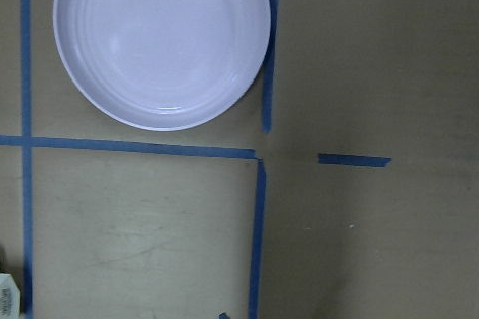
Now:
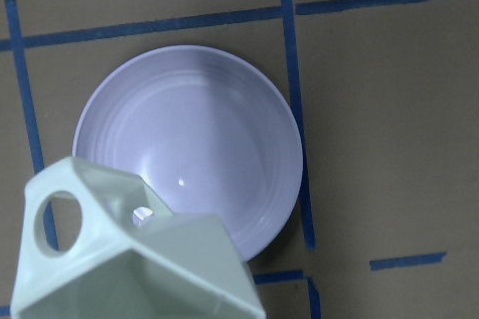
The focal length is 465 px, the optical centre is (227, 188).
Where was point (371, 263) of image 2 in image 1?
[320, 155]
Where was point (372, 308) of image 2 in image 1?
[314, 199]
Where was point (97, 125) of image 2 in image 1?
out of view
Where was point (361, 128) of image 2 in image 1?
[332, 22]
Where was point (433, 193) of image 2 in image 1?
[388, 99]
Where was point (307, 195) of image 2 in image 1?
[271, 79]
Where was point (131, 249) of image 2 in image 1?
out of view
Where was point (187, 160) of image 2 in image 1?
[165, 23]
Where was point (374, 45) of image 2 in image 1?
out of view
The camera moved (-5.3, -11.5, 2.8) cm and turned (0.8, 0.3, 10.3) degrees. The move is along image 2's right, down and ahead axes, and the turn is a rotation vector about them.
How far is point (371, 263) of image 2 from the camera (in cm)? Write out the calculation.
Same point in image 1: (320, 155)
Lens distortion: small
Corrected for the turn = (320, 155) rotated by (-0.8, -0.3, -10.3) degrees = (311, 146)
Shift in y = 146 - 263 = -117 px
Pixels from centre = 146 - 188 = -42 px
Depth = (focal length * move down - pixels from centre * move ahead) / shift = (465 * (-11.5) - (-42) * 2.8) / (-117) = (-5347.5 - (-117.6)) / (-117) = -5229.9 / (-117) = 44.7 cm
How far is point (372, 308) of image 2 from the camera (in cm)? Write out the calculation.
Same point in image 1: (314, 199)
Lens distortion: small
Corrected for the turn = (314, 199) rotated by (-0.8, -0.3, -10.3) degrees = (313, 190)
Shift in y = 190 - 308 = -118 px
Pixels from centre = 190 - 188 = 2 px
Depth = (focal length * move down - pixels from centre * move ahead) / shift = (465 * (-11.5) - 2 * 2.8) / (-118) = (-5347.5 - 5.6) / (-118) = -5353.1 / (-118) = 45.4 cm
